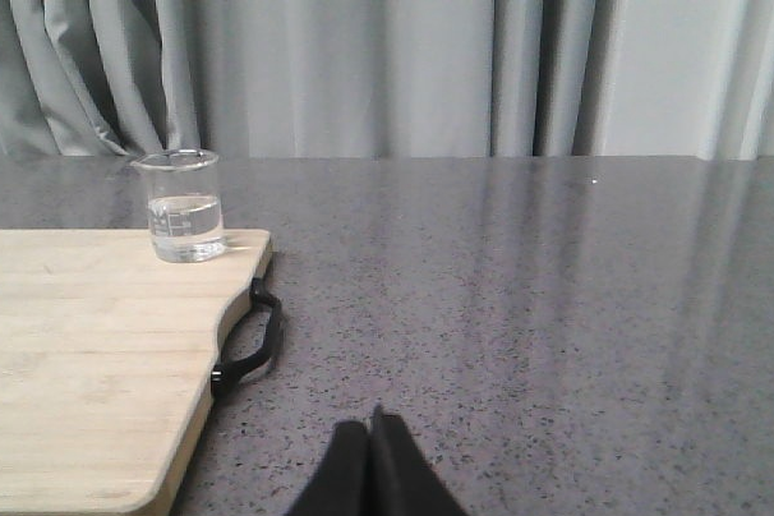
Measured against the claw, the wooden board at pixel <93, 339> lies left.
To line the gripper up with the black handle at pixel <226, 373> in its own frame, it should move 65 millimetres left and 61 millimetres down.
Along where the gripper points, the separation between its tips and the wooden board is 175 millimetres.
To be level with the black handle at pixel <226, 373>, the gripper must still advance 151 millimetres.
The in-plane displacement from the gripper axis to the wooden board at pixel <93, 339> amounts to 131 millimetres left and 54 millimetres down.
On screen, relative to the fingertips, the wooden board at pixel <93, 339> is higher.
